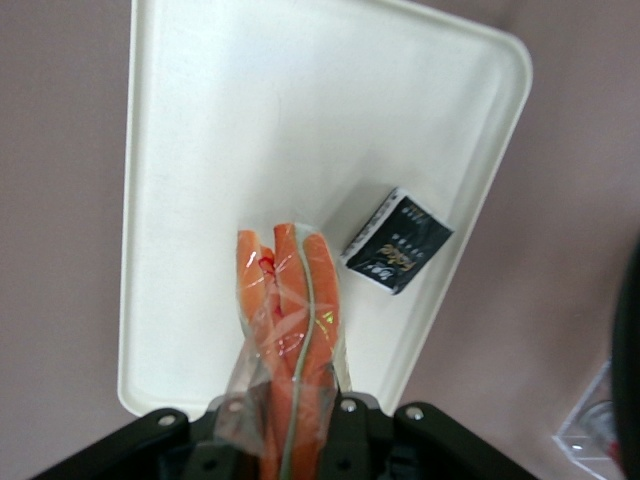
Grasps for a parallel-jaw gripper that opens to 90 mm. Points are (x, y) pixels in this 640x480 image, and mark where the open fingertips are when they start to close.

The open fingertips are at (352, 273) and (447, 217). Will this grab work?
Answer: Yes

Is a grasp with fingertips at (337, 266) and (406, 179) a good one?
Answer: Yes

